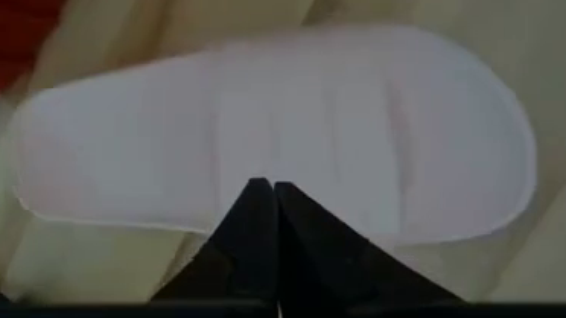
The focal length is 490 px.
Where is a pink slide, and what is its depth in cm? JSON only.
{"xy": [364, 111], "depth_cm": 22.8}
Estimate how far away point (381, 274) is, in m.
0.065
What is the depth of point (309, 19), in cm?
23.6
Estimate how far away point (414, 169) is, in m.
0.222
